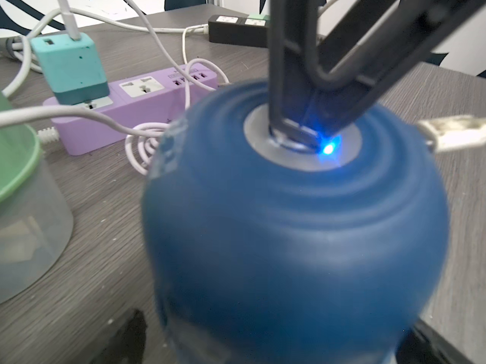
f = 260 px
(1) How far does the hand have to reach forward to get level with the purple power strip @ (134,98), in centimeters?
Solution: 17.9
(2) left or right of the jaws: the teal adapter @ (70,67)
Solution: left
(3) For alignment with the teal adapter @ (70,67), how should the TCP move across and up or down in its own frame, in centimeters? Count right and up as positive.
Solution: [-15.3, 7.1]
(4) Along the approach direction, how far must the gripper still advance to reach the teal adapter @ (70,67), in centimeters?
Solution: 15.6
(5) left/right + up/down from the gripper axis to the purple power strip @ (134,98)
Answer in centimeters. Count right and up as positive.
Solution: [-11.7, 4.5]
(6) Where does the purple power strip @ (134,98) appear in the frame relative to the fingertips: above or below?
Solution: above
